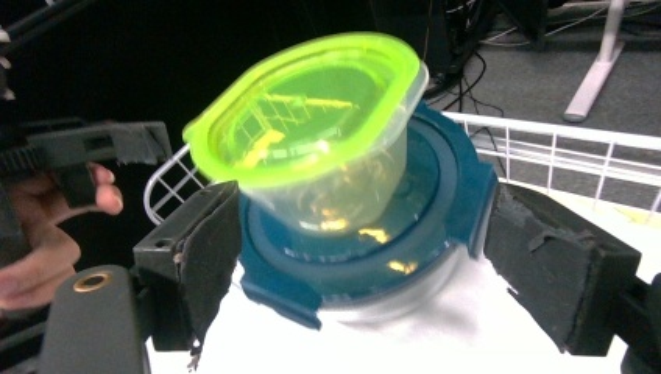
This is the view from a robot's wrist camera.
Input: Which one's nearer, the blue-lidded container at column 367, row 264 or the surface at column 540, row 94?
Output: Looks like the blue-lidded container at column 367, row 264.
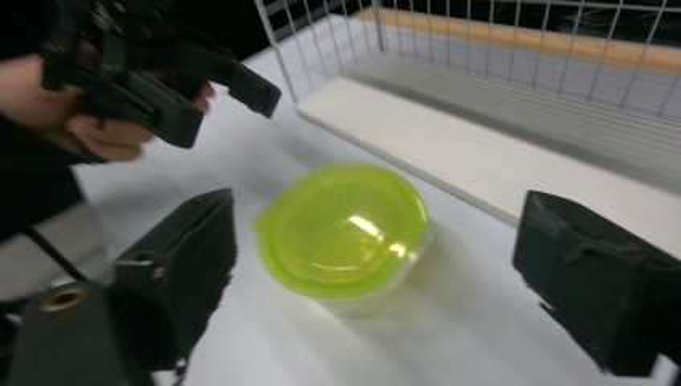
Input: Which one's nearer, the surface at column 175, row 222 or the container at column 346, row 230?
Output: Looks like the surface at column 175, row 222.
